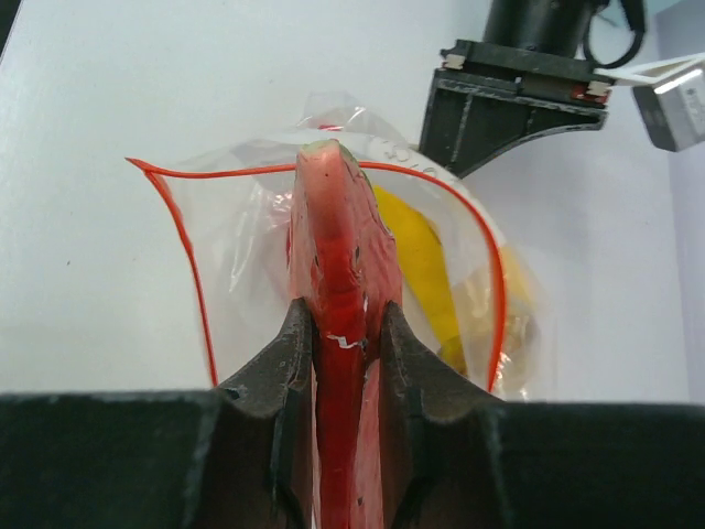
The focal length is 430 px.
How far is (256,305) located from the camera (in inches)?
10.59

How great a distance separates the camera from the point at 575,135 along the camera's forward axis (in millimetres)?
487

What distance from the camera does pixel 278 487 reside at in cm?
5.5

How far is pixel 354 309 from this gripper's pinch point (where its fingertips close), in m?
0.035

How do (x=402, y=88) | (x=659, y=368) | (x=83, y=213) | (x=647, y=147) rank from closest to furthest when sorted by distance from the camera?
(x=83, y=213) < (x=402, y=88) < (x=659, y=368) < (x=647, y=147)

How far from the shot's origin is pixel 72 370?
216mm

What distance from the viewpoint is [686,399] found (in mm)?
511

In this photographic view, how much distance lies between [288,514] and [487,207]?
1.189 feet

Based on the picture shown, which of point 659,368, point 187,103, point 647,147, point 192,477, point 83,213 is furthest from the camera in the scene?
point 647,147

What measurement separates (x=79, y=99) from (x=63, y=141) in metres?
0.027

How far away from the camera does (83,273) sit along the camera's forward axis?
22.6cm

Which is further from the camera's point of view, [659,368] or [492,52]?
[659,368]

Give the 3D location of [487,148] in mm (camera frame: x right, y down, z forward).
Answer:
(81, -72, 265)

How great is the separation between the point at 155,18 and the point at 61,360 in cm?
21.3

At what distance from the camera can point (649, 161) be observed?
0.566m

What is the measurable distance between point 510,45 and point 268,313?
21.6 centimetres

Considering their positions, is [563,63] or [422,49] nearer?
[563,63]

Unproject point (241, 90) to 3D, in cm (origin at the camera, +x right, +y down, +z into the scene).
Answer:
(-7.7, -11.7, 29.0)

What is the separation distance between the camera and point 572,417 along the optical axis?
1.32 inches

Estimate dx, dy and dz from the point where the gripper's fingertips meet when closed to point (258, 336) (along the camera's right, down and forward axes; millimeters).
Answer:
(-58, 28, 116)

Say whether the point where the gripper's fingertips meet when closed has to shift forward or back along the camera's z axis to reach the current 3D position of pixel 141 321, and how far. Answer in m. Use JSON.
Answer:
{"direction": "forward", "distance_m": 0.086}

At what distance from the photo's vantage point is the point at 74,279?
8.81 inches

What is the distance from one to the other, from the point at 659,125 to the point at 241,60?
0.876 feet

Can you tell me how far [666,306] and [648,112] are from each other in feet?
1.216

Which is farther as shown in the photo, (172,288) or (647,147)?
(647,147)

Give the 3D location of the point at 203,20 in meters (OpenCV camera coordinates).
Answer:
(-0.102, -0.163, 0.286)

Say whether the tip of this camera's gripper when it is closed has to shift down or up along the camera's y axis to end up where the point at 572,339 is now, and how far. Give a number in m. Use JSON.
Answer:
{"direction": "down", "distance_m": 0.057}
